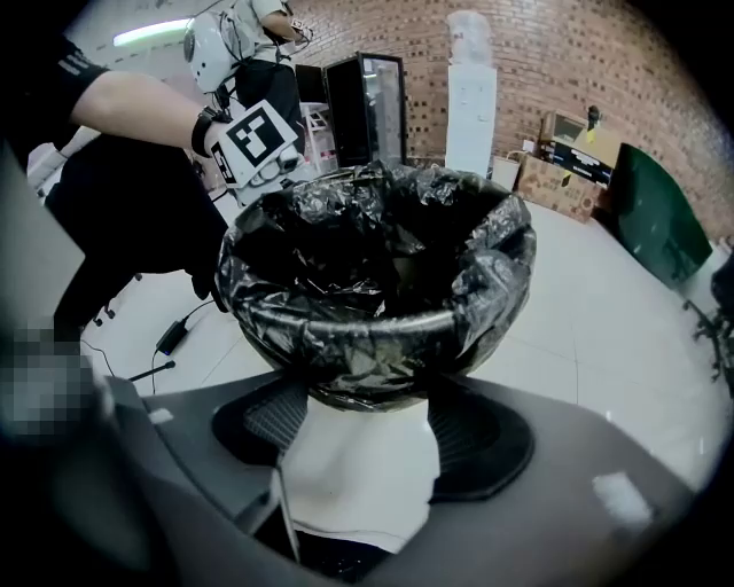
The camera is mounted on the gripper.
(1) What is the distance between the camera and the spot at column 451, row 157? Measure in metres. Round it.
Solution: 0.99m
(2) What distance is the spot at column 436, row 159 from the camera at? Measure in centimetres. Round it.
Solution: 133cm
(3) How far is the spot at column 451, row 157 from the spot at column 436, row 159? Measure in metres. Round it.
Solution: 0.44m
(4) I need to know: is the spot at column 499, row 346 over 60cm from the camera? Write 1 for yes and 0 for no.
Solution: 0
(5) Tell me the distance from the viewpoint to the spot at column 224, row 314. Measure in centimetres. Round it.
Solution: 46cm
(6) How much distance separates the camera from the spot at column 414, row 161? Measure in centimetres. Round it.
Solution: 145cm
